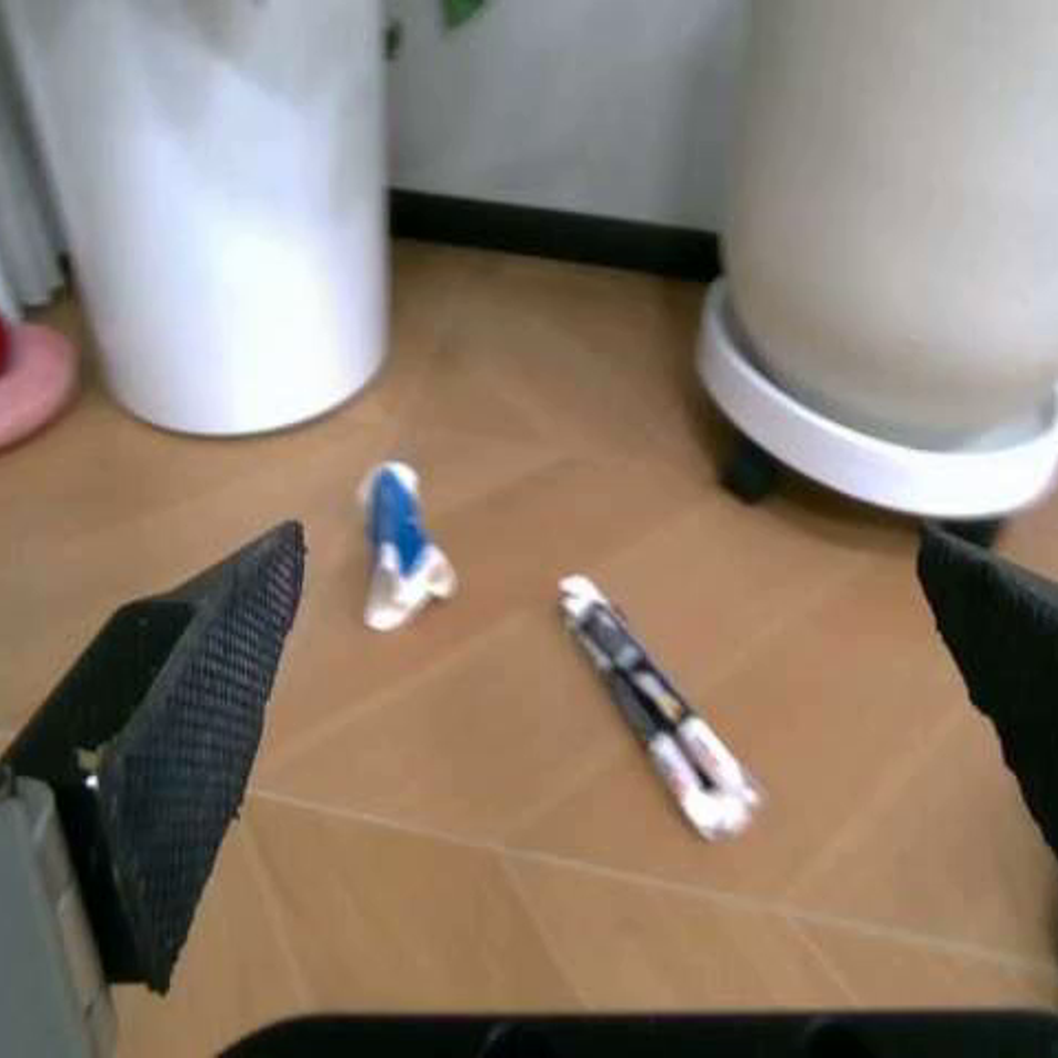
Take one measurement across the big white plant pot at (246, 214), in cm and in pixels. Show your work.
Physical size ≈ 32.6 cm
Edges: (66, 218), (383, 212)
Size in pixels = sqrt((383 - 66)^2 + (218 - 212)^2) = 317 px
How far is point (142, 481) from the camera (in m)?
0.739
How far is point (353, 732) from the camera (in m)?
0.557
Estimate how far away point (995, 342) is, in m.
0.594
